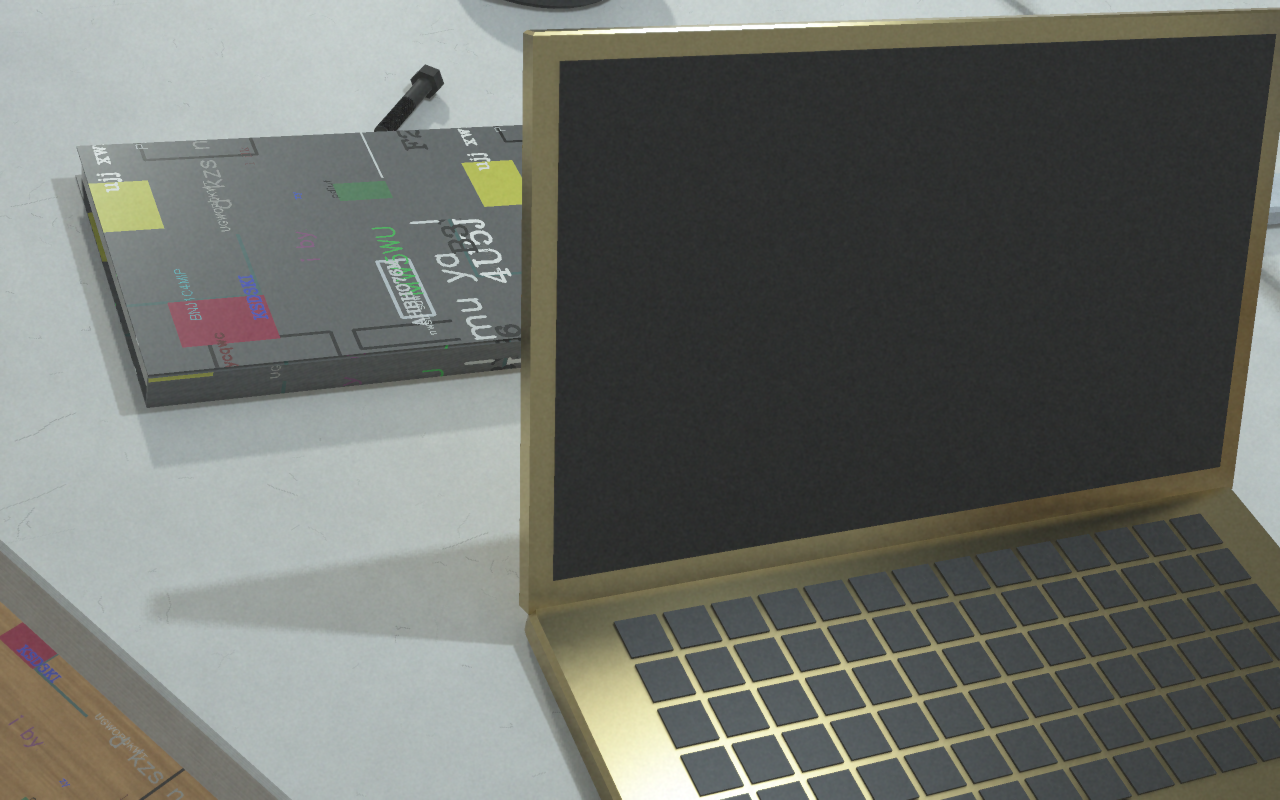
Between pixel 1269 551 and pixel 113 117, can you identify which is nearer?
pixel 1269 551

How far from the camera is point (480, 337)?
720mm

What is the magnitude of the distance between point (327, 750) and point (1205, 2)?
78.4cm

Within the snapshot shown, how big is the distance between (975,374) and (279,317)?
0.263 m

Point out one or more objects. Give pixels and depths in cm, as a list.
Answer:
- book (310, 258): 73.1 cm

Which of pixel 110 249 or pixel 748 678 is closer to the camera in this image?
pixel 748 678

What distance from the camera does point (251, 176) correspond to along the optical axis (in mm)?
761

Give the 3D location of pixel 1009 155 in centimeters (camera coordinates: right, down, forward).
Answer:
(13.3, -8.8, 66.3)

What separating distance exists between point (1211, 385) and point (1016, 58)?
0.574ft

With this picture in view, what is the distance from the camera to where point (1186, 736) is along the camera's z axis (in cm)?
65.4

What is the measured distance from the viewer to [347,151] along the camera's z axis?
0.789 metres

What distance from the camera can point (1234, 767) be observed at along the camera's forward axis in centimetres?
64.7

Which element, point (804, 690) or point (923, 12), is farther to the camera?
point (923, 12)

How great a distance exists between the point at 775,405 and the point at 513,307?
0.453 ft

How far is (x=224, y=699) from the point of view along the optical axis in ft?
1.928

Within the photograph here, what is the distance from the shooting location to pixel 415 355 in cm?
70.8

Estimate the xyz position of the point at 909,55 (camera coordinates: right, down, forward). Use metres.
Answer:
(0.092, -0.118, 0.632)

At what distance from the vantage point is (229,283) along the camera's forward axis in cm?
71.0
